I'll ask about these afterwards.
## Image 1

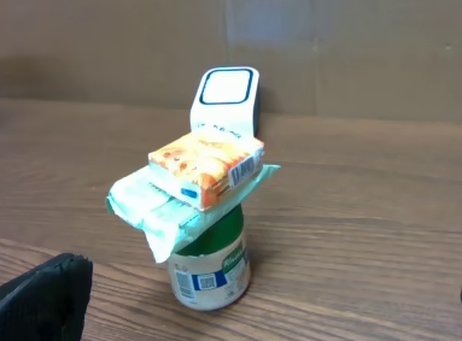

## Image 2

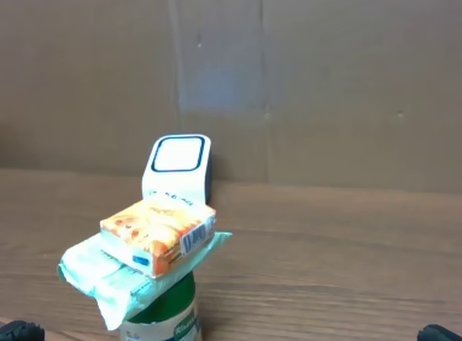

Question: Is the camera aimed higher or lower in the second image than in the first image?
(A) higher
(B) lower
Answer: (A) higher

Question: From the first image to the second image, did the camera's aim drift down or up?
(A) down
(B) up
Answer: (B) up

